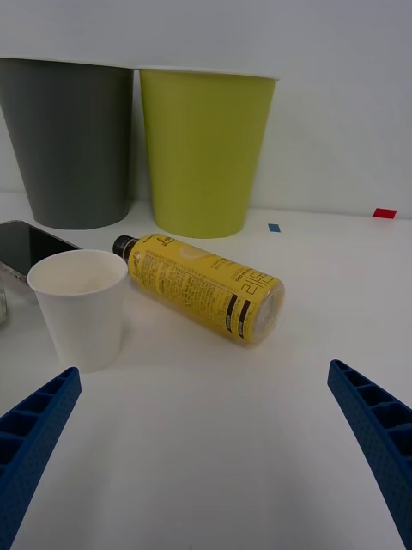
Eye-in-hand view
Q1. What is the real-world size of the white paper cup at its longest? Reply in plain English.
A1. Estimated 9.9 cm.

Q2. In this image, is the white paper cup narrower than 3 cm? (Y/N)
A2. N

Q3. The light green bin at pixel [203, 148] — how wide is it in reality? Reply in plain English.
A3. Looks like 16.4 cm.

